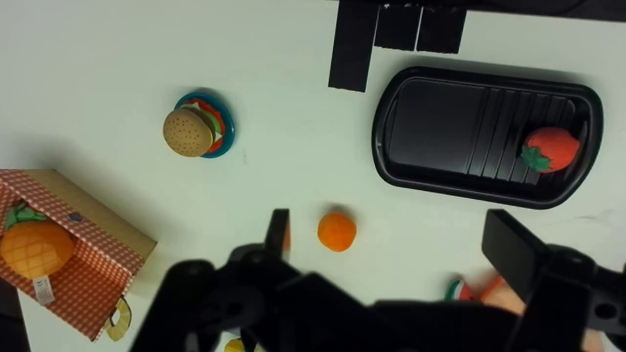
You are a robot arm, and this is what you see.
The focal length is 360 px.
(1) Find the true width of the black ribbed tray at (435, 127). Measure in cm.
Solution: That'd be about 15.3 centimeters.
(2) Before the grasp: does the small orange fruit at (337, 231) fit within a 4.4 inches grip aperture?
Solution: yes
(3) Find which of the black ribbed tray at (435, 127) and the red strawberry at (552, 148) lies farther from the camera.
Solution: That's the black ribbed tray.
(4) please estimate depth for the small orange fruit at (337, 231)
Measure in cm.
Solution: Depth: 50.6 centimeters.
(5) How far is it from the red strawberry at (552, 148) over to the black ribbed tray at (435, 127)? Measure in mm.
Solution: Looks like 132 millimeters.
